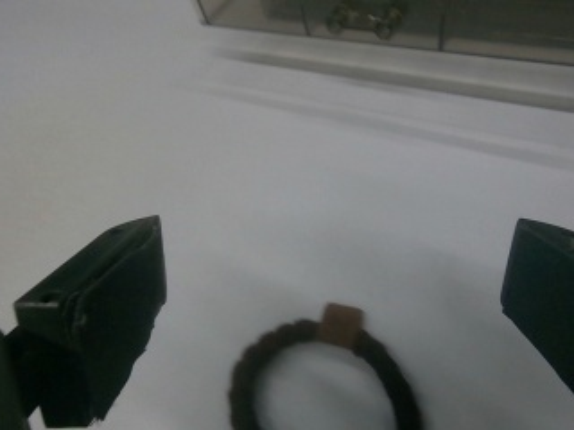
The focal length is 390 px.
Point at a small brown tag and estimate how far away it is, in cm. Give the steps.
Position in the image: (339, 326)
Opposite edges: (335, 345), (345, 307)
Size in the image = √((345 - 335)² + (345 - 307)²) = 39 px
Real size ≈ 1.5 cm
Distance = focal length × real size / size in the image = 390 × 1.5 / 39 = 15.0 cm
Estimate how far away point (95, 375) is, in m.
0.07
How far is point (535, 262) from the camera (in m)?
0.08
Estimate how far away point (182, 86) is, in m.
0.27
